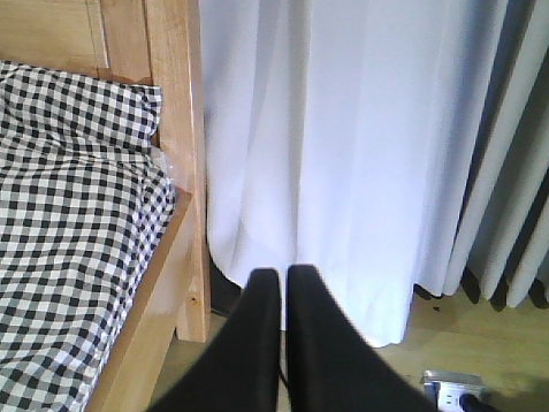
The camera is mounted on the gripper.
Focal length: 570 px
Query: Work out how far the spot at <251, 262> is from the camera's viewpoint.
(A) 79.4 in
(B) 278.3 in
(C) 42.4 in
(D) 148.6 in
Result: C
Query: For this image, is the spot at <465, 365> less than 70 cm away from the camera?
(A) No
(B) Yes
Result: A
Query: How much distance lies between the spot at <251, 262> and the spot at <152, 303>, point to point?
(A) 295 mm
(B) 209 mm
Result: A
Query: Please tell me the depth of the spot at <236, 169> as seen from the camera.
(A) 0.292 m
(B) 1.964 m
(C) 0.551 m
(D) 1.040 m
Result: D
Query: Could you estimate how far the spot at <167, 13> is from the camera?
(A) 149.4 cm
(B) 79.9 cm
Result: B
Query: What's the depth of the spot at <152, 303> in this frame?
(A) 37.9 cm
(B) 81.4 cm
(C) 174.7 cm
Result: B
